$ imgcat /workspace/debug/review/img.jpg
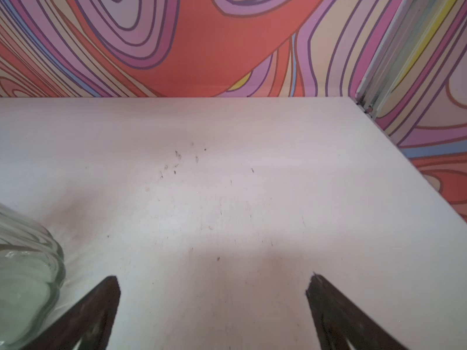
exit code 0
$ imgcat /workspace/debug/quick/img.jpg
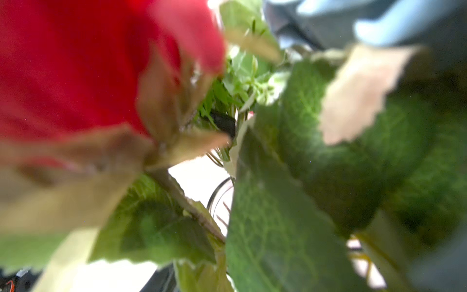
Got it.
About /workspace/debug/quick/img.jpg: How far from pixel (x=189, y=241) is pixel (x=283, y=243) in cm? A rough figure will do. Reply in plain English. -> Taking depth into account, pixel (x=283, y=243) and pixel (x=189, y=241) are 5 cm apart.
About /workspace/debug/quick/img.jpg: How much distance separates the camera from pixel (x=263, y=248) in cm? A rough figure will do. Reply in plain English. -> From where the picture was taken, pixel (x=263, y=248) is about 6 cm away.
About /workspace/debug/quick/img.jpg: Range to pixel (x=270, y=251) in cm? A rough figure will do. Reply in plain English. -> The camera sees pixel (x=270, y=251) at a depth of 6 cm.
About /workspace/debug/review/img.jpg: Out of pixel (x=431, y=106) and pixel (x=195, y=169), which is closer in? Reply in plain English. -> Of pixel (x=431, y=106) and pixel (x=195, y=169), the shallower in depth is pixel (x=195, y=169).
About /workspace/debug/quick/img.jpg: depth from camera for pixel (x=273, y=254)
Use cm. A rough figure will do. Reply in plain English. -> The picture puts pixel (x=273, y=254) at a depth of 6 cm.
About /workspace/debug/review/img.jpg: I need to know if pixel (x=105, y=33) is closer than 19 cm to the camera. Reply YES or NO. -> NO
